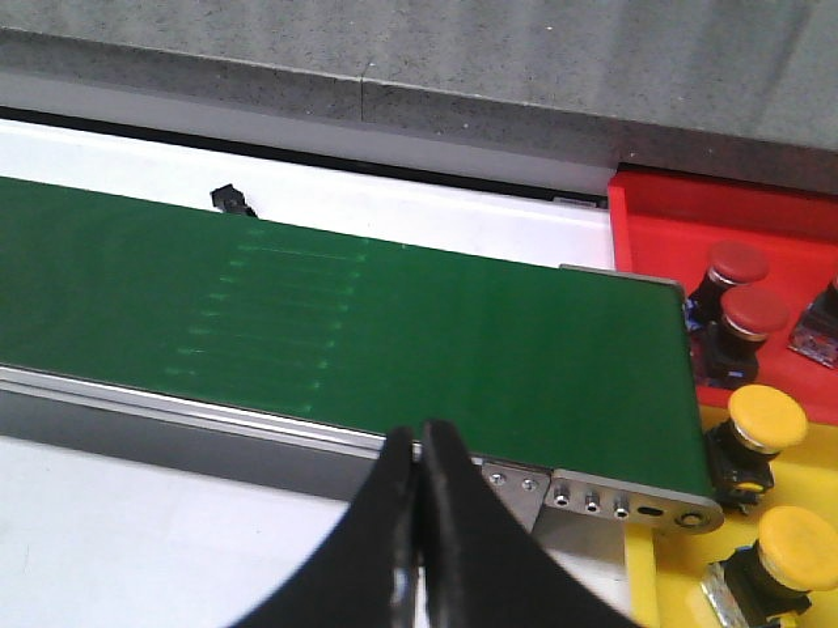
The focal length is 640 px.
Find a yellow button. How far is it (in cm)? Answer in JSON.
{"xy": [799, 543], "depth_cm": 28.1}
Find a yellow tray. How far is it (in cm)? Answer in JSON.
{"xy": [664, 563], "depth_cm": 34.9}
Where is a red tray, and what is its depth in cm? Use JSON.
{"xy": [668, 216], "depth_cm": 56.9}
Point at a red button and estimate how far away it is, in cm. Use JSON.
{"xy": [740, 262], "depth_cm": 41.8}
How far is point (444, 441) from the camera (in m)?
0.105
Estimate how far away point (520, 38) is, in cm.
60.4
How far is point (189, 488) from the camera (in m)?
0.366
